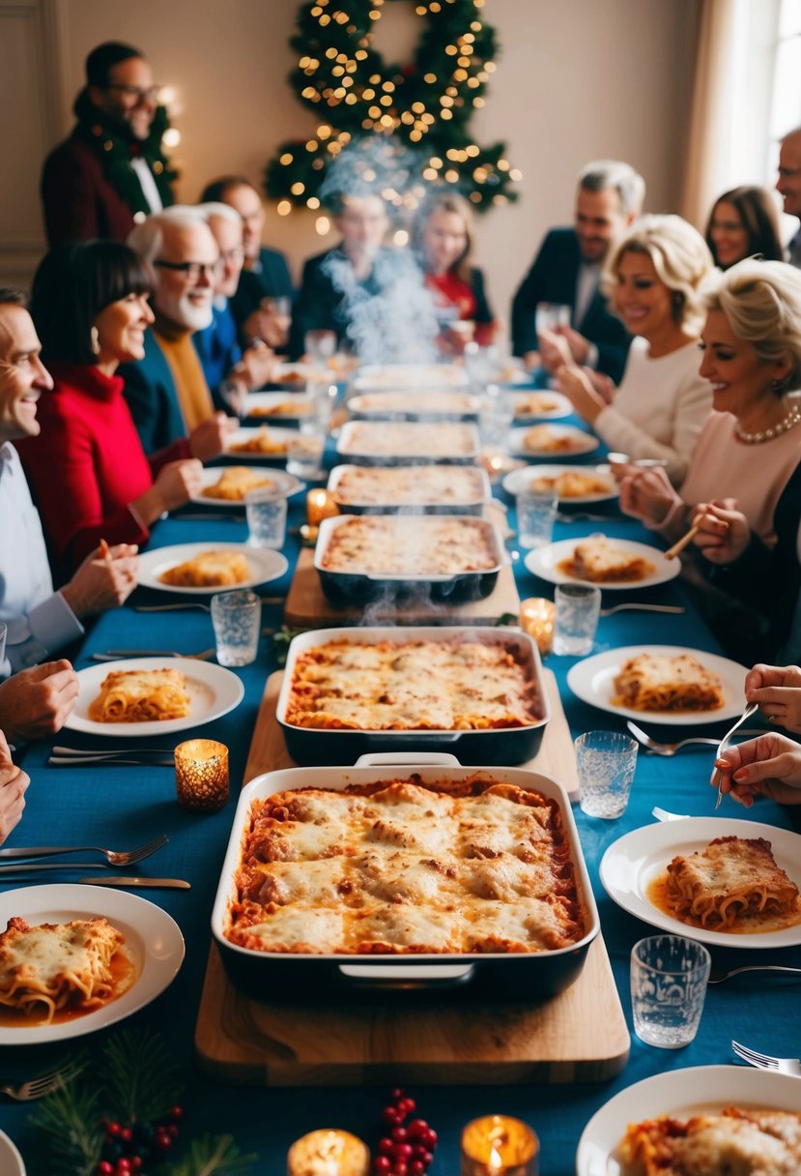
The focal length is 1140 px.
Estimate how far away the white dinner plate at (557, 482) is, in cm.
346.3
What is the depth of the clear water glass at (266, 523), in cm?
285.5
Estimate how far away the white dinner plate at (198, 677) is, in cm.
202.7
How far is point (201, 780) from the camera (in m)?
1.686
